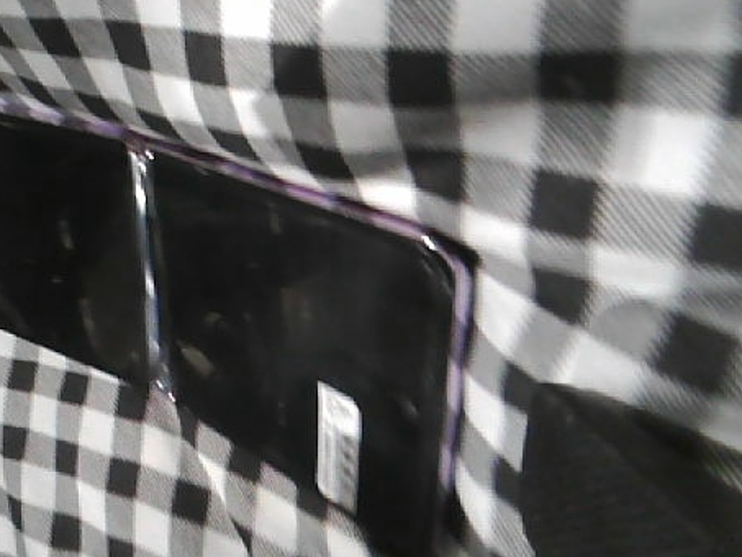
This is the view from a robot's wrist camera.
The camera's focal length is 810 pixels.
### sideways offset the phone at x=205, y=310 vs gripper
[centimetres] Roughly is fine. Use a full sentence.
The arm's lateral step to align the jaws with the phone at x=205, y=310 is 1 centimetre left.

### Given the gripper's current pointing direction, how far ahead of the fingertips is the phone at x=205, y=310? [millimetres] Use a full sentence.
The remaining forward travel before the fingers are even with the phone at x=205, y=310 is 68 millimetres.

